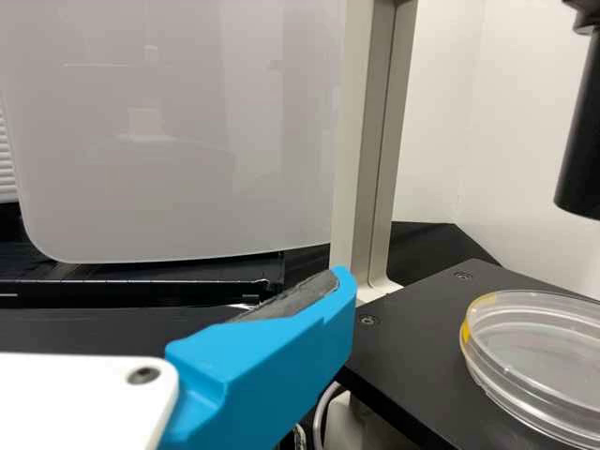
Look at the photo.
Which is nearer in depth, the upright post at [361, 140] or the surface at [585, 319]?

The surface at [585, 319].

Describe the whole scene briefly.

A blue gripper finger with a dark pad reaches in from the lower left, next to a white part with a screw. On the right, a clear round dish with a yellow mark on its rim rests on a black platform, below a black cylinder. A pale upright post and a large, glossy, whitish panel stand behind them.

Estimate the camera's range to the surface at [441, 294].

~25 centimeters.

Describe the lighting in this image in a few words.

Bright, fairly even indoor light

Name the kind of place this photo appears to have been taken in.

A laboratory workspace

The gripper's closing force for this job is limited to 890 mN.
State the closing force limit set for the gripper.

890 mN

